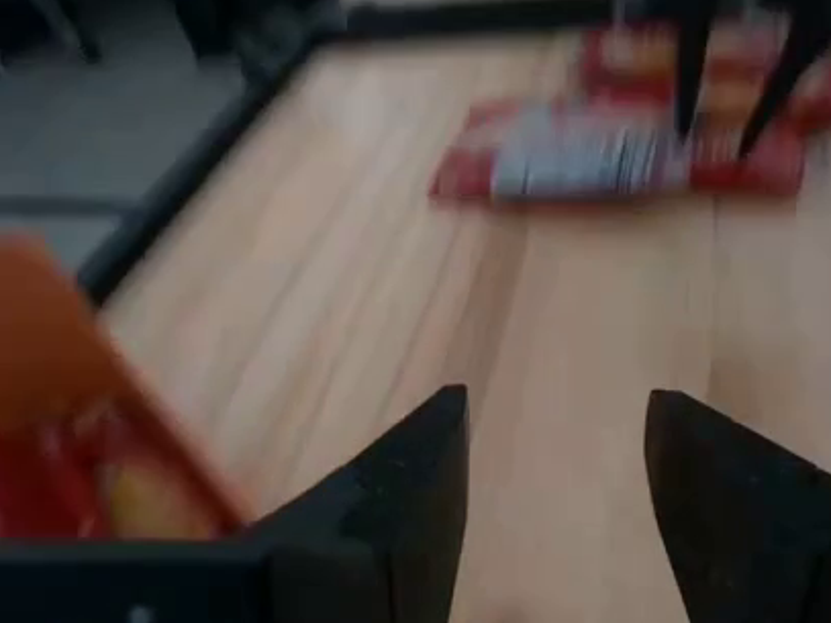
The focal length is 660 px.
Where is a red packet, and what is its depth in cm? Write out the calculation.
Location: (554, 150)
Edge pixels: (448, 152), (803, 152)
Size in the image = 803 - 448 = 355 px
Real size ≈ 23.9 cm
Distance from the camera = focal length · real size / size in the image = 660 · 23.9 / 355 = 44.4 cm
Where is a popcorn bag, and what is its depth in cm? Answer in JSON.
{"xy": [64, 464], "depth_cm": 30.5}
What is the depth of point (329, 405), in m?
0.349
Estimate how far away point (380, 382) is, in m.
0.356
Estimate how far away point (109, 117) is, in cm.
303.2
